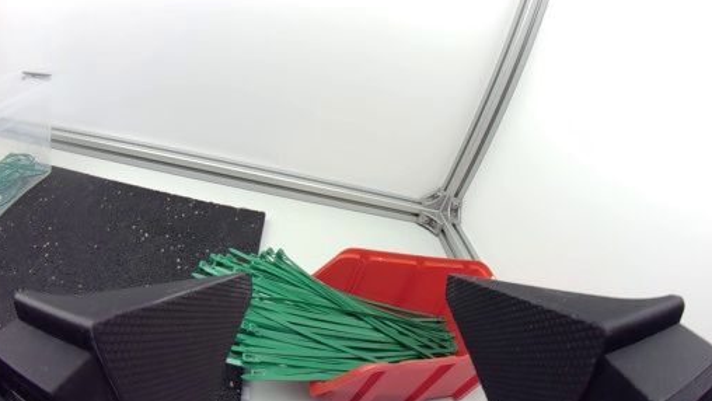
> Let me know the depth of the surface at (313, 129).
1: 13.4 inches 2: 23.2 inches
2
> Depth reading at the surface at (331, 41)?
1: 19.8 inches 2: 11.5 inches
1
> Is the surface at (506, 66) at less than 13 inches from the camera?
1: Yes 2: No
2
